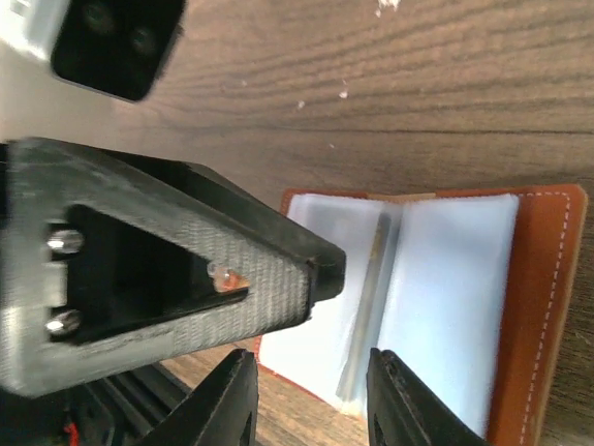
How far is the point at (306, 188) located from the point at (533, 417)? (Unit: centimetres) Approx. 15.3 cm.
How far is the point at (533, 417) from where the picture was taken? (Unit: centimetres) Approx. 12.8 cm.
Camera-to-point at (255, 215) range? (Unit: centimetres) Approx. 14.0 cm.
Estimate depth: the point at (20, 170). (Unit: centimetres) Approx. 9.9 cm.
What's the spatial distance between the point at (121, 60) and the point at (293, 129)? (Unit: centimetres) Approx. 13.2 cm.
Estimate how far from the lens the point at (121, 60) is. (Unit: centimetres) Approx. 13.2 cm.
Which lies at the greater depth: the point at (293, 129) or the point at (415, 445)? The point at (293, 129).
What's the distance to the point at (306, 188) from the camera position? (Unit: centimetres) Approx. 23.5 cm.
